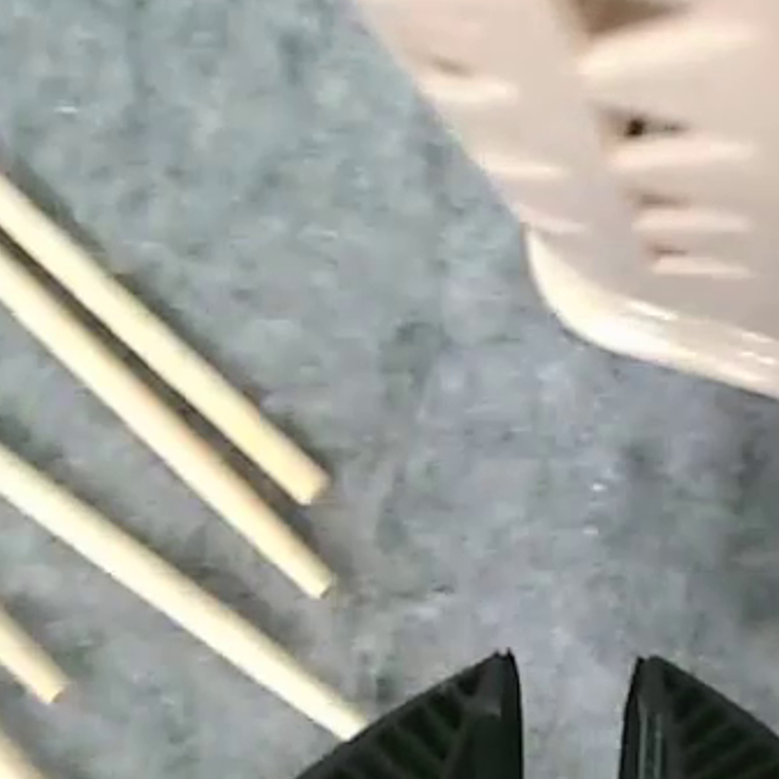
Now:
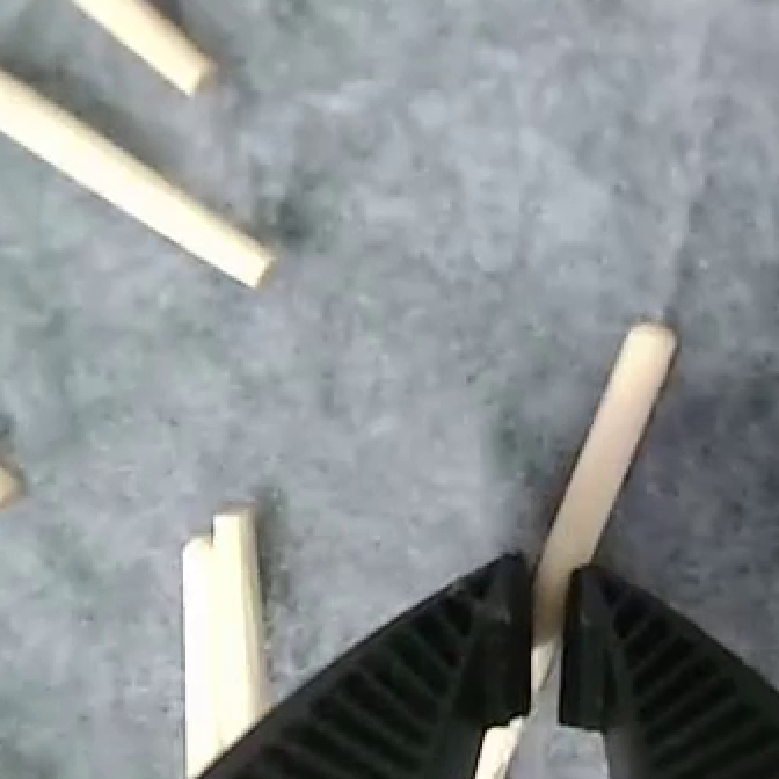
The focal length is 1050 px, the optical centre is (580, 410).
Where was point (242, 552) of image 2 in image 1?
out of view
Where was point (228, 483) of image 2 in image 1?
out of view
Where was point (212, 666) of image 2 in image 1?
out of view
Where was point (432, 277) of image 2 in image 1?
hidden
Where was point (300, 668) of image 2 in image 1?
out of view
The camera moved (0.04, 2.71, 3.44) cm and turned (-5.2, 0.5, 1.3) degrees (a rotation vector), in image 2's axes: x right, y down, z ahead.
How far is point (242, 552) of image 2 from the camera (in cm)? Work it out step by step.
Same point in image 1: out of view, so can't triangulate
Estimated depth ~ 13.0 cm
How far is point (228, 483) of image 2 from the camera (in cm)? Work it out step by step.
Same point in image 1: out of view, so can't triangulate
Estimated depth ~ 13.0 cm
